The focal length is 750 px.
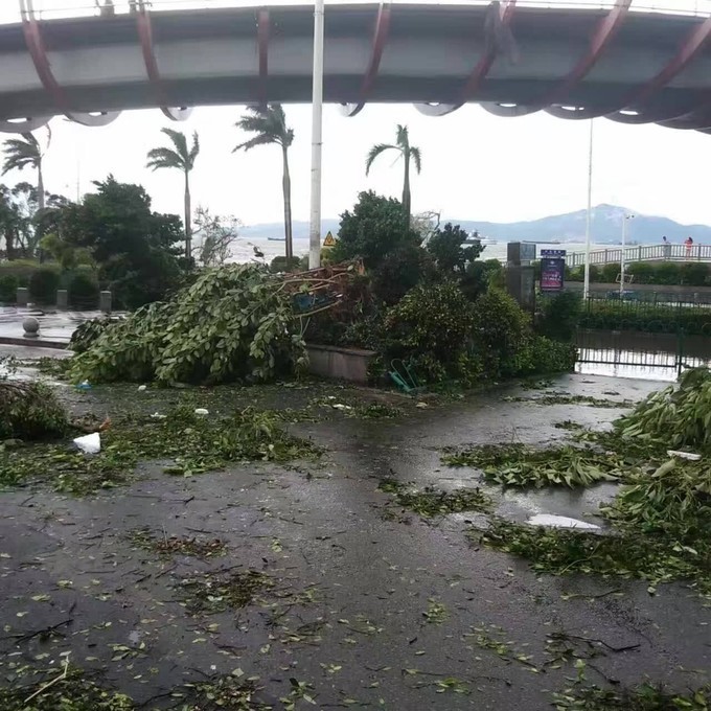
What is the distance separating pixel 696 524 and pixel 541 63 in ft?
52.7

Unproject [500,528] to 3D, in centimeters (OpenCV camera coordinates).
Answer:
(109, 130, 561)

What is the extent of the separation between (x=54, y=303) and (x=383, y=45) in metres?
22.6

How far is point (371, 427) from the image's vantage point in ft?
30.5

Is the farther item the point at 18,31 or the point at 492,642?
the point at 18,31

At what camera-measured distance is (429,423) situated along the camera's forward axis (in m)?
9.64

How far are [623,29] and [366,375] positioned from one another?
1178 cm

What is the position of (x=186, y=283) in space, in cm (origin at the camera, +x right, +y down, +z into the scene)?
(-322, -136, 1424)

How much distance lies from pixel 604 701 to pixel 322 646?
4.46ft

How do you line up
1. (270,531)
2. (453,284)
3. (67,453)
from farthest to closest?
1. (453,284)
2. (67,453)
3. (270,531)

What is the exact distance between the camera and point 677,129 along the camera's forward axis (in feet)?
80.7

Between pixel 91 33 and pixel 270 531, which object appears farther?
pixel 91 33

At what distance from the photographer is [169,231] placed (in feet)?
69.5

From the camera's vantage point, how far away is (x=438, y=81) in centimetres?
1967

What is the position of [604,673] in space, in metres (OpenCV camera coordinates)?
(1.19, 1.52, 3.57)

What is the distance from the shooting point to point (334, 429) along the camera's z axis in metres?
9.09

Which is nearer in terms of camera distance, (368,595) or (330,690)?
(330,690)

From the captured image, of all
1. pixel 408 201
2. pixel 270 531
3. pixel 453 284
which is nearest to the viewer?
pixel 270 531

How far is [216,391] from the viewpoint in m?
11.4

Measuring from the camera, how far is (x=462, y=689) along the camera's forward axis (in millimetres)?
3416

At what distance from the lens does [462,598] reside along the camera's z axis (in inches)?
173

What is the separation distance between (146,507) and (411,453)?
3.08m

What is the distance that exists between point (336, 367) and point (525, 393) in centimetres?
317
